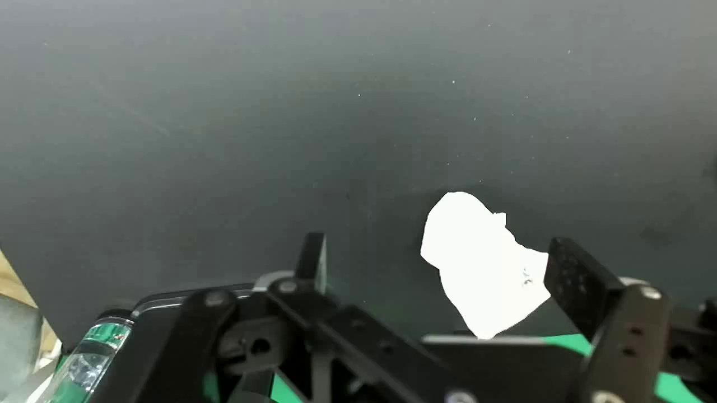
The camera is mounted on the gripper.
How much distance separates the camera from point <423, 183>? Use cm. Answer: I'd estimate 59.9 cm.
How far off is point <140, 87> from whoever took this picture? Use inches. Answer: About 20.4 in from the camera.
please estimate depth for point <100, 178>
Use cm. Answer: It's about 57.9 cm away.
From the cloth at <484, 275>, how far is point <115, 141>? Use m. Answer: Around 0.509 m, point to point.
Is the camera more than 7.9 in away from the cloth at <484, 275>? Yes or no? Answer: Yes
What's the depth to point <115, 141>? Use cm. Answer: 55.3 cm.
